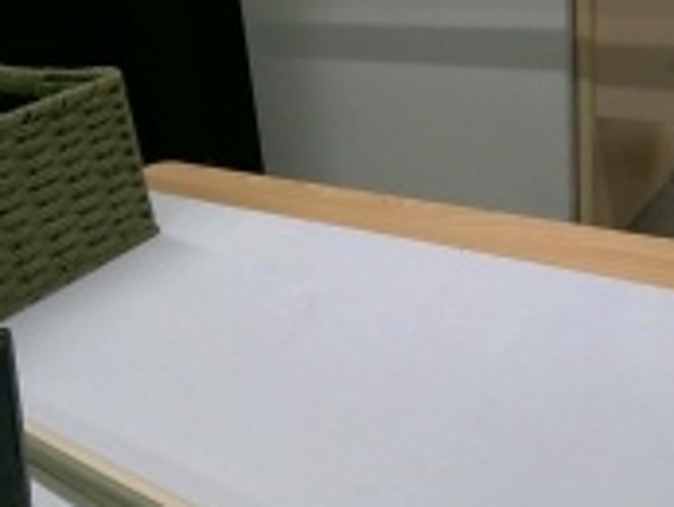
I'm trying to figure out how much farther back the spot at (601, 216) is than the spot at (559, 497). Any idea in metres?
1.36 m
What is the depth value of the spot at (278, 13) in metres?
1.82 m
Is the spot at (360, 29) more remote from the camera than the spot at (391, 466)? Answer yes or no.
yes
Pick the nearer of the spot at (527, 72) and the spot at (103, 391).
the spot at (103, 391)
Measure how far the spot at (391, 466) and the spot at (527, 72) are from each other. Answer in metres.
1.32 m
